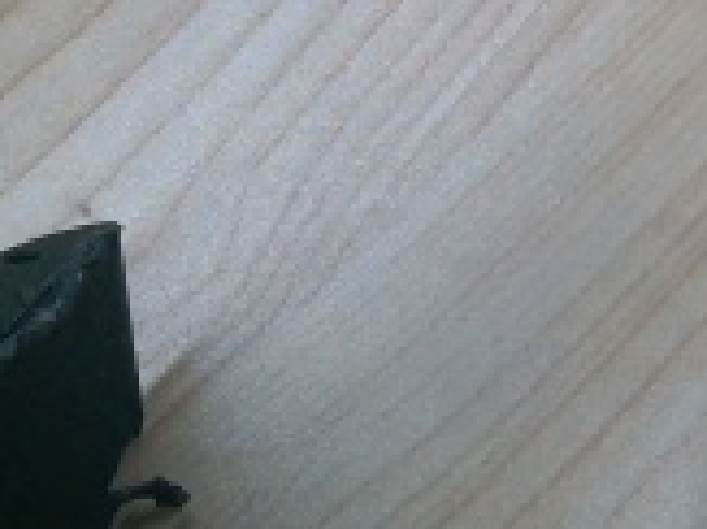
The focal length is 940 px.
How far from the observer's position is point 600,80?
11.9 cm

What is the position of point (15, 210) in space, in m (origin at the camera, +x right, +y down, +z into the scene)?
(-0.040, -0.006, 0.116)

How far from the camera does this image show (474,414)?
10.0cm

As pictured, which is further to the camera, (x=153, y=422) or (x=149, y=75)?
(x=149, y=75)

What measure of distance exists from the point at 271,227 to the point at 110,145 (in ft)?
0.078

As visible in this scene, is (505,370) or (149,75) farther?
(149,75)

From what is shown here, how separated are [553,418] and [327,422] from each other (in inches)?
0.95

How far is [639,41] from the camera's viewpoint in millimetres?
122

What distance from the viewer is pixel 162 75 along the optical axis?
12.4 centimetres

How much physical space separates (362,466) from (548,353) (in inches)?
0.94

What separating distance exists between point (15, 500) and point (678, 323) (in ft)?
0.231

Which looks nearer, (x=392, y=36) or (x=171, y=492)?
(x=171, y=492)

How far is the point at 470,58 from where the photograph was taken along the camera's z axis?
122mm

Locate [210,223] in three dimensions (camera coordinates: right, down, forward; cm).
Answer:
(-1.7, -0.5, 11.4)

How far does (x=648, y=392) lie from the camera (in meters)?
0.100

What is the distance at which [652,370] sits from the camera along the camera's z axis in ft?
0.331

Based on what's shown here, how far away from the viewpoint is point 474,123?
11.8cm

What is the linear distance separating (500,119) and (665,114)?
0.81 inches

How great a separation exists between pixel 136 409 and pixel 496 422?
3.8 centimetres

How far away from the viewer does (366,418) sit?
0.101 metres

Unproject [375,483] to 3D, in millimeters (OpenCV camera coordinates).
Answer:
(2, 23, 98)
